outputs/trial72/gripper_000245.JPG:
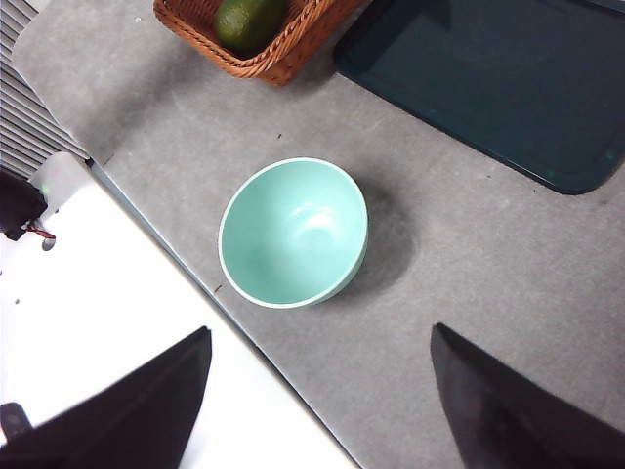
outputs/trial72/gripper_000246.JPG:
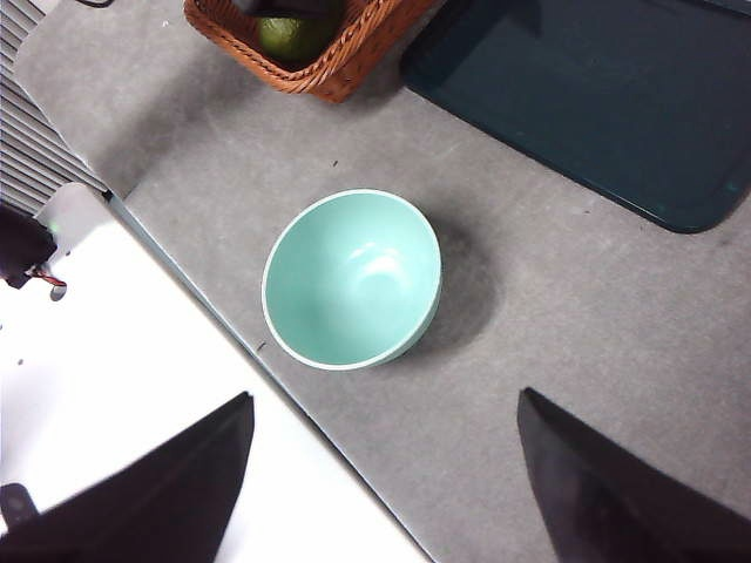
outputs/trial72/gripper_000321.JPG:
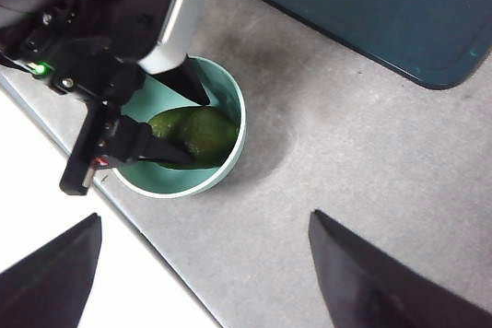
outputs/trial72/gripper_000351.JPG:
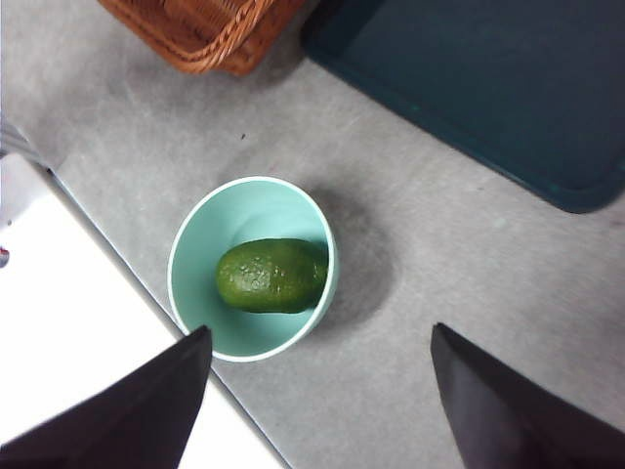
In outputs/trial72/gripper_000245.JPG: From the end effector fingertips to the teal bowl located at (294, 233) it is 0.268m.
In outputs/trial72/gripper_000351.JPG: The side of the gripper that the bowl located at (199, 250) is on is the left.
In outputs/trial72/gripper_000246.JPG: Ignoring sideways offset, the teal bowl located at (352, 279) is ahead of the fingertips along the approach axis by 0.258m.
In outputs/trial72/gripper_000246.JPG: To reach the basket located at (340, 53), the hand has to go left.
